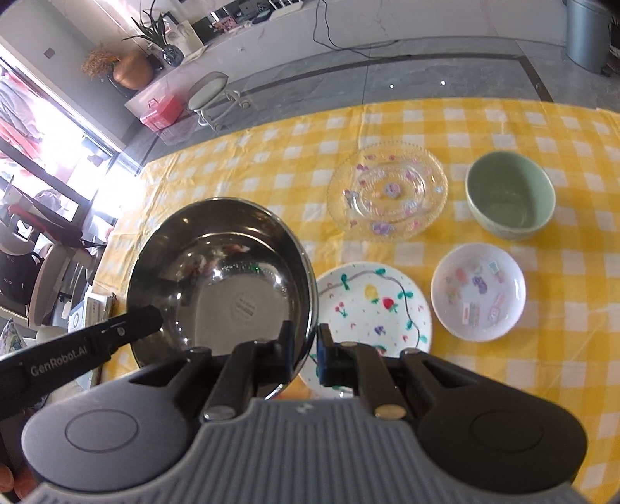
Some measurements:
(1) Where in the image do you see the steel bowl, and how far from the camera (in inches)? If it isn't there, say NOT_FOUND.
Solution: <221, 279>, 7.3 inches
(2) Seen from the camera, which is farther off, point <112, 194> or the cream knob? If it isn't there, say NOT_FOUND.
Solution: NOT_FOUND
(3) Distance from point <463, 335> to point <497, 342>?
Solution: 1.5 inches
(4) Does the photo show a painted plate?
Solution: yes
(5) Point to a small white dish, then give the depth in inches. If it isn't there, say NOT_FOUND.
Solution: <478, 292>, 9.9 inches
